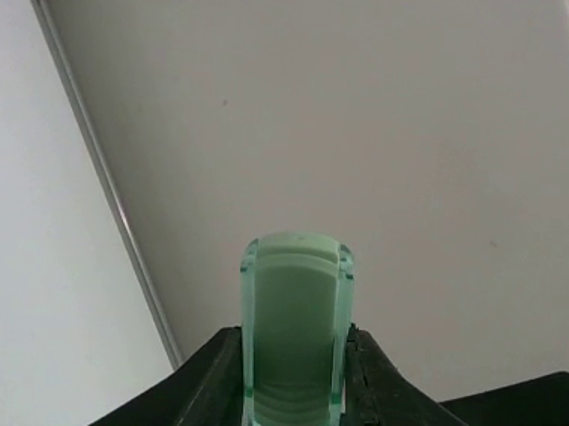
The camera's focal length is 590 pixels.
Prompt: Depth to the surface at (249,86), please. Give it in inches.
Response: 29.3 in

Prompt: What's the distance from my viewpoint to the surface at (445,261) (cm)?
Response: 72.0 cm

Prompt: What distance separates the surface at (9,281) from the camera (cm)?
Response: 52.5 cm

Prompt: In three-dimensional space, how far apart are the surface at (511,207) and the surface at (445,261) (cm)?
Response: 10.2 cm

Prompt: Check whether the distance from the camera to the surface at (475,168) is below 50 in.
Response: Yes

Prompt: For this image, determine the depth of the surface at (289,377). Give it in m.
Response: 0.140 m

